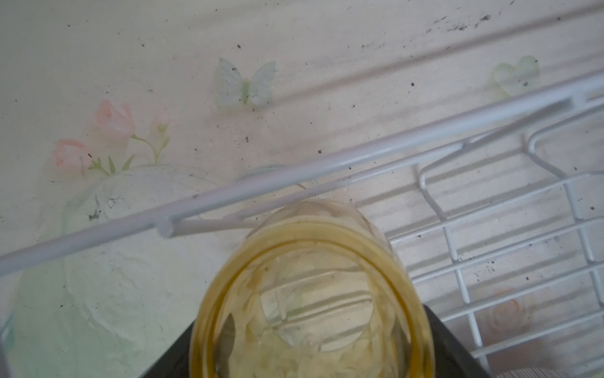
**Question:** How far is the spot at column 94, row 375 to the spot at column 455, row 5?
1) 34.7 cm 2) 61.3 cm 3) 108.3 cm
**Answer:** 1) 34.7 cm

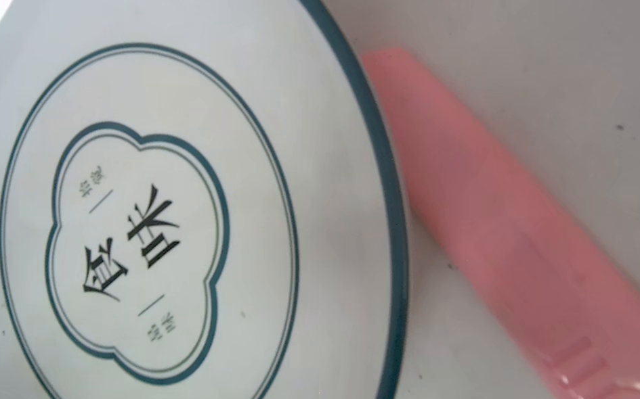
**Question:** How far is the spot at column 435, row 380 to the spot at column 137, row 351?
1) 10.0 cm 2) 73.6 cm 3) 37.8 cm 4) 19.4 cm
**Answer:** 1) 10.0 cm

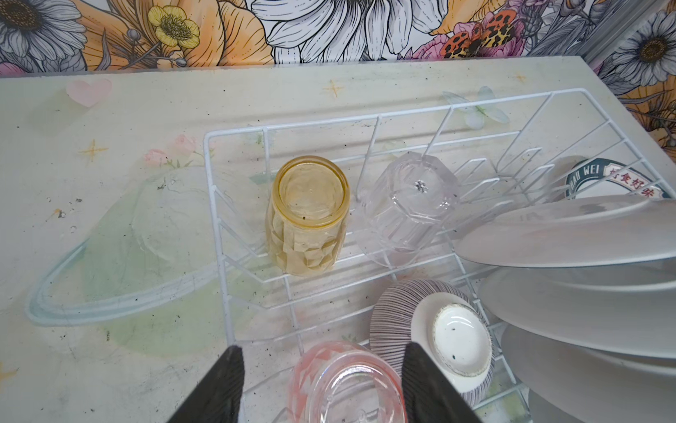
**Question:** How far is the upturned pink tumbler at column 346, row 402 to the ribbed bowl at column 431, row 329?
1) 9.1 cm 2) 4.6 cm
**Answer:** 1) 9.1 cm

